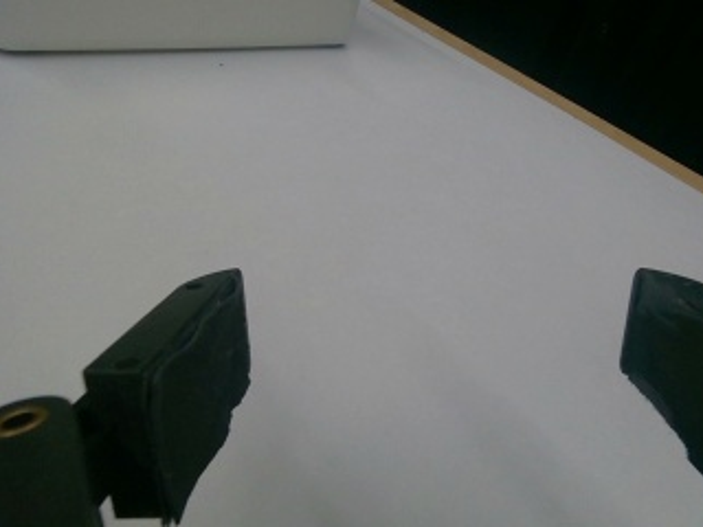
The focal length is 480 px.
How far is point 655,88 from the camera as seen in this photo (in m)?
1.578

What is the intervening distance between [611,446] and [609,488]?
18mm

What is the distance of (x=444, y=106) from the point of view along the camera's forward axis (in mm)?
374

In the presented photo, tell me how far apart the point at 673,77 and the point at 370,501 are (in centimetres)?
188.2

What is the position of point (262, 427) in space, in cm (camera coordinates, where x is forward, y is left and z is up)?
(15.8, 2.8, -5.3)

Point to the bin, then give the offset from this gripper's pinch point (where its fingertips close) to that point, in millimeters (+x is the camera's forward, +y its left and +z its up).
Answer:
[148,23], offset (210, 150, 163)

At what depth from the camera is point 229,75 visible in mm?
336

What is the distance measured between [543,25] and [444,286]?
146.7 centimetres

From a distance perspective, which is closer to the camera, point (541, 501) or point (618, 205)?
point (541, 501)

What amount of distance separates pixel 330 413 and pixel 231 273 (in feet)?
0.287

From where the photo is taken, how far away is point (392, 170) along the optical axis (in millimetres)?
289

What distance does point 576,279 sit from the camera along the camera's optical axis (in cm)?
24.4

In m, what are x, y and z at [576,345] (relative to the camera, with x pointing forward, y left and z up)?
(0.209, -0.103, -0.038)

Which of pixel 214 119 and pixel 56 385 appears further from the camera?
pixel 214 119

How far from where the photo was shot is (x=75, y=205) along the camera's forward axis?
21.6cm

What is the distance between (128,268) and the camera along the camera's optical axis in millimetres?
196

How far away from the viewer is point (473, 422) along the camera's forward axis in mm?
172

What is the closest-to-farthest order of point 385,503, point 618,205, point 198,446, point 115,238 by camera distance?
1. point 198,446
2. point 385,503
3. point 115,238
4. point 618,205
